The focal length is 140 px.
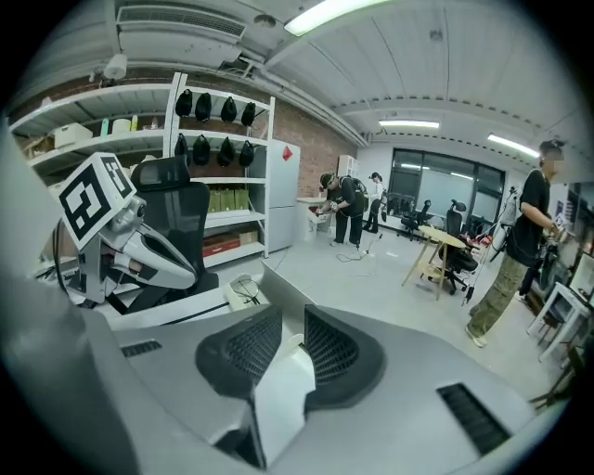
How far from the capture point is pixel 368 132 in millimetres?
3518

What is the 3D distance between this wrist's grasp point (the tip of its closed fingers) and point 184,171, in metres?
0.74

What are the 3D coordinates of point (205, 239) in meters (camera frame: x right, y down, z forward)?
(-1.170, 0.056, 1.612)

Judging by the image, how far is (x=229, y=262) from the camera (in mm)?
1700

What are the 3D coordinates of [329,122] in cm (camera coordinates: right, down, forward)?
(74.9, -260.4, 267.0)

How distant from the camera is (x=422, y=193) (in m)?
3.22

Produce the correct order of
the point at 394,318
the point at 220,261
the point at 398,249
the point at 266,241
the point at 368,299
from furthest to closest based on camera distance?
the point at 398,249 > the point at 266,241 > the point at 220,261 > the point at 368,299 > the point at 394,318

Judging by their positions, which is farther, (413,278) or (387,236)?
(387,236)

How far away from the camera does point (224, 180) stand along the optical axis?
3.945 feet

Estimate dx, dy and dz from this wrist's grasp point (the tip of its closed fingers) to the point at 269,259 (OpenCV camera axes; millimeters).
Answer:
(-363, 275, 1772)

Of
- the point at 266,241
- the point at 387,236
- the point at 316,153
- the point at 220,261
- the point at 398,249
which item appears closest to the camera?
the point at 220,261

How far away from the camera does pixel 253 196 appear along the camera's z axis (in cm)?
185.2

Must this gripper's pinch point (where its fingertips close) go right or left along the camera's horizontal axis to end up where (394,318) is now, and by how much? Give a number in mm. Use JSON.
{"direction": "right", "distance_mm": 919}

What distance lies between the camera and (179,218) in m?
0.56

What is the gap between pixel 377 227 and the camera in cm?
333.4

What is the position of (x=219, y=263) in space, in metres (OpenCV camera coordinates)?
(-0.876, 0.314, 1.455)

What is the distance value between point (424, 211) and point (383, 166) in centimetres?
192.4

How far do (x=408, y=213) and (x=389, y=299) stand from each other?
11.462 feet

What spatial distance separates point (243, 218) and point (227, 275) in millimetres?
673

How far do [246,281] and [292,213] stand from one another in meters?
1.86

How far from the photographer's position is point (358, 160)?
4.29 meters

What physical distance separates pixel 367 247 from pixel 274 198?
1935mm

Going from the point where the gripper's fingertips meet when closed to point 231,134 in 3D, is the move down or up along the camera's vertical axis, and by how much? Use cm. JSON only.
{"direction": "up", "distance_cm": 101.0}

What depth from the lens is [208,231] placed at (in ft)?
5.61

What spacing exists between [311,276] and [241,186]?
1.55 metres

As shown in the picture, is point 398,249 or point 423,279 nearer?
point 423,279

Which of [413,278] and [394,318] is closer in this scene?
[394,318]
